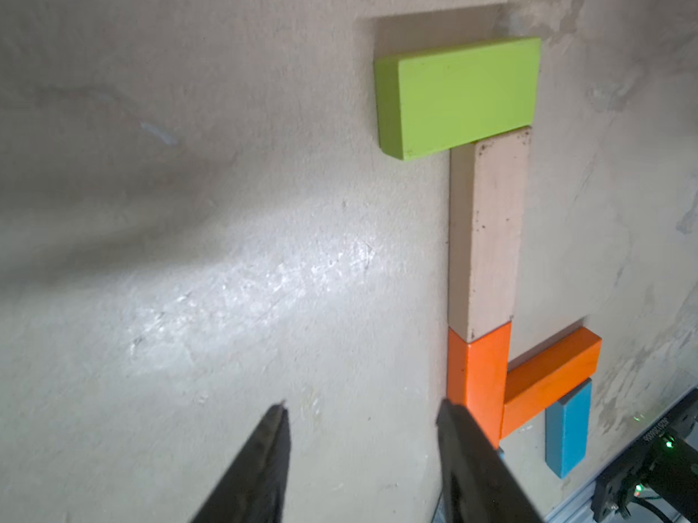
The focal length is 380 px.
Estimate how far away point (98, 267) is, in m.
0.096
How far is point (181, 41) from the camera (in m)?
0.089
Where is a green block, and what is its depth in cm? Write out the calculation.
Pixel: (458, 93)
Opposite edges: (453, 47), (467, 142)
Apparent size = sqrt((467 - 453)**2 + (142 - 47)**2) = 96 px
True size ~ 2.9 cm
Distance from the camera = focal length * true size / apparent size = 380 * 2.9 / 96 = 11.5 cm
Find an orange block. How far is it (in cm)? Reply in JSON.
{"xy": [548, 376], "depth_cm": 22.4}
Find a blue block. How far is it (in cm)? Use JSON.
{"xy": [570, 413], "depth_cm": 25.3}
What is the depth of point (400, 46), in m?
0.116
